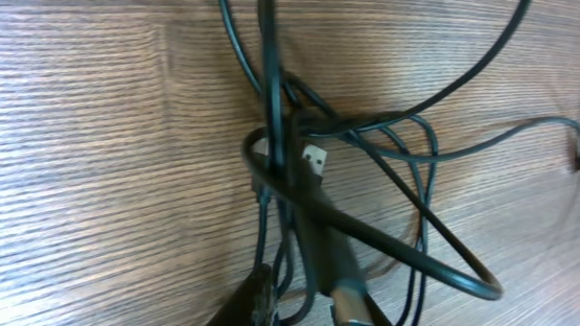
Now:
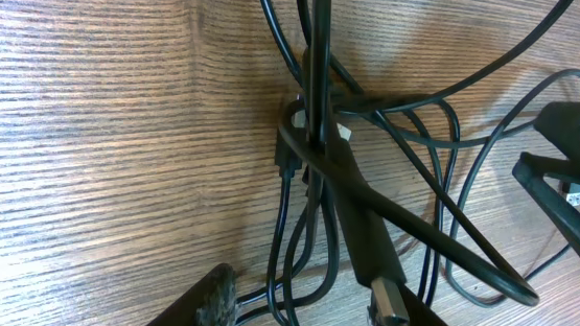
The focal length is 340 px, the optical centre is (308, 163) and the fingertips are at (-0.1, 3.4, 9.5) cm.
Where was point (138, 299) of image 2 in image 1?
out of view
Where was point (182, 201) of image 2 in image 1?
[165, 233]
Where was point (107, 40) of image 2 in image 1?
[81, 88]
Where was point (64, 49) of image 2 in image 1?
[40, 100]
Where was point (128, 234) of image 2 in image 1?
[114, 269]
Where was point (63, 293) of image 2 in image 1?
out of view
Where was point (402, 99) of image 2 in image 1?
[376, 117]
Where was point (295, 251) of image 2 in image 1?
[279, 272]
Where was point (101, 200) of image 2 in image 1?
[86, 239]
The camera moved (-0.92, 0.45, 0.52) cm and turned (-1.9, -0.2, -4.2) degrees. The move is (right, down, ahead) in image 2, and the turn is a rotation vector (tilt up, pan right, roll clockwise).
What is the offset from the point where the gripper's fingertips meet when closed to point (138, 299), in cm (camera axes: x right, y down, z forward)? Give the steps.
Same point in image 1: out of view, so can't triangulate
Estimated depth ~ 13.1 cm
Right of the camera = (x - centre x) * depth / focal length = (138 - 308) * 13.1 / 340 = -6.5 cm
Down from the camera = (y - centre y) * depth / focal length = (299 - 163) * 13.1 / 340 = 5.2 cm
From the fingertips = (right, down, depth) - fingertips = (-6.5, 5.2, 13.1) - (-0.1, 3.4, 9.5) = (-6.4, 1.8, 3.6) cm
Would the fingertips close on that exact spot? no
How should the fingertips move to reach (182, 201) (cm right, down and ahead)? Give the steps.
Same point in image 1: (165, 233)
Lens distortion: small
With the camera's turn undone = (165, 233) rotated by (1.9, 0.2, 4.2) degrees = (163, 211)
Shift in x = 163 - 182 = -19 px
Pixels from centre = 163 - 308 = -145 px
Depth = (focal length * move right - pixels from centre * move ahead) / shift = (340 * (-0.92) - (-145) * 0.52) / (-19) = (-312.8 - (-75.4)) / (-19) = -237.4 / (-19) = 12.5 cm
Right of the camera = (x - centre x) * depth / focal length = (182 - 308) * 12.5 / 340 = -4.6 cm
Down from the camera = (y - centre y) * depth / focal length = (201 - 163) * 12.5 / 340 = 1.4 cm
From the fingertips = (right, down, depth) - fingertips = (-4.6, 1.4, 12.5) - (-0.1, 3.4, 9.5) = (-4.5, -2.0, 3.0) cm
Would the fingertips close on that exact spot? no
